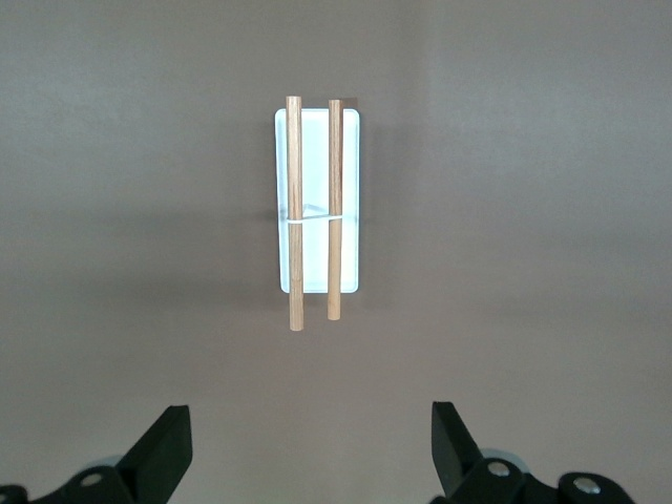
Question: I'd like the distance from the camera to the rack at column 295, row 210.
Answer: about 40.4 centimetres

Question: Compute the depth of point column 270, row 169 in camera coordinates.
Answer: about 52.6 centimetres

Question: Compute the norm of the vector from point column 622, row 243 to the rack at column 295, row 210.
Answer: about 46.1 centimetres

